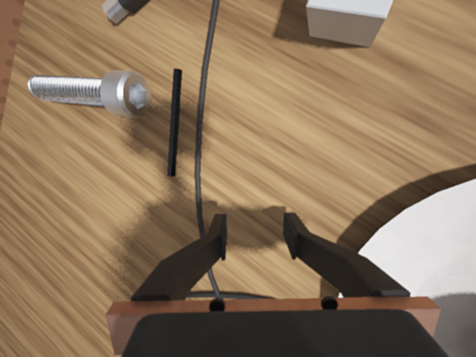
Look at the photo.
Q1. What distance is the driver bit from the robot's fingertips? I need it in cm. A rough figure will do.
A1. About 9 centimetres.

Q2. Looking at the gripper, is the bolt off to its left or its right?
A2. Left.

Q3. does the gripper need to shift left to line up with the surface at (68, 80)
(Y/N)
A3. Y.

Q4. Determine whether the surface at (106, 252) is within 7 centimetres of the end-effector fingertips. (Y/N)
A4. N.

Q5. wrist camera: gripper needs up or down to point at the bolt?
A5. Up.

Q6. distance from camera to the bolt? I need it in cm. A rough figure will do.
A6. About 16 centimetres.

